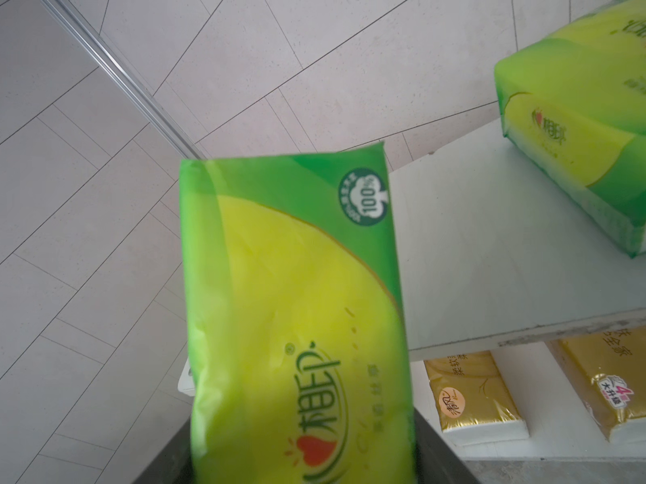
sensor-to-point (500, 345) distance - 6.5 inches
point-to-point distance point (114, 253)–point (108, 273) - 1.7 inches
distant one of point (228, 308), point (108, 273) - point (108, 273)
camera-to-point (8, 434) distance - 18.2 inches
